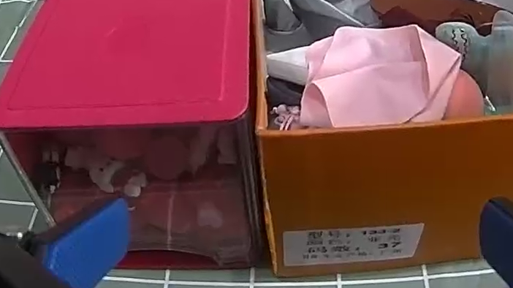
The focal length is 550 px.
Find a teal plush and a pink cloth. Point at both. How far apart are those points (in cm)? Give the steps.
Teal plush: at (504, 53), depth ≈ 27.9 cm
Pink cloth: at (373, 75), depth ≈ 28.7 cm
Offset across the image ≈ 7.1 cm
Depth offset = 28.7 − 27.9 = 0.8 cm
Straight-line distance = √(offset across the image² + depth offset²) = √(7.1² + 0.8²) = 7.1 cm
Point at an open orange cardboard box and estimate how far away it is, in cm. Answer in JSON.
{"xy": [432, 162], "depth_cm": 21.6}
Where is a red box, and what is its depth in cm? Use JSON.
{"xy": [125, 46], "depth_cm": 23.9}
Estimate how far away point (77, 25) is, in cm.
25.3
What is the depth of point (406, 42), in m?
0.303
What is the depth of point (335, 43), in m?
0.305
